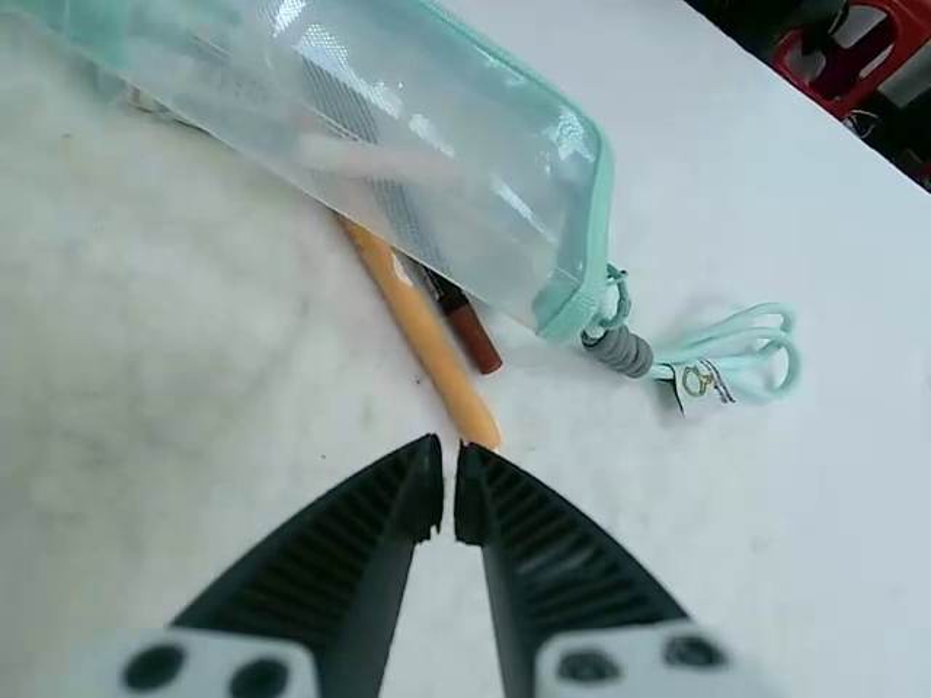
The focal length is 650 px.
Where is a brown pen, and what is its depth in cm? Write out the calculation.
Location: (469, 332)
Opposite edges: (438, 275), (492, 372)
Size in pixels = √((492 - 438)² + (372 - 275)²) = 111 px
True size ≈ 4.1 cm
Depth = focal length · true size / size in pixels = 650 · 4.1 / 111 = 24.0 cm
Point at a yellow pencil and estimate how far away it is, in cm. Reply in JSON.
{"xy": [424, 342], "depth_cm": 23.0}
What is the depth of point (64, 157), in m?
0.207
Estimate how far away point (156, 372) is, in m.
0.195
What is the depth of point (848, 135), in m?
0.443
